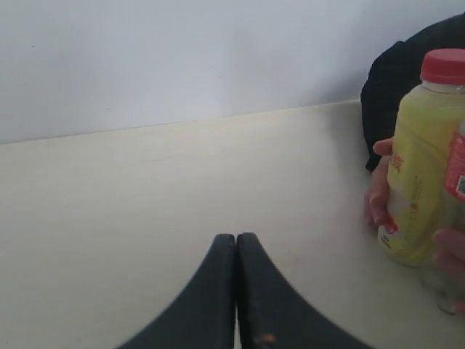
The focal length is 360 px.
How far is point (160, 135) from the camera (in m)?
0.638
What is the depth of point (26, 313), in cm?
33.2
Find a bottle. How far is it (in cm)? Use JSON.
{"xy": [431, 110], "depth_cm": 28.1}
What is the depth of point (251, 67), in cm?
65.3
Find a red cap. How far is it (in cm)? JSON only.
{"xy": [443, 67], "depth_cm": 27.6}
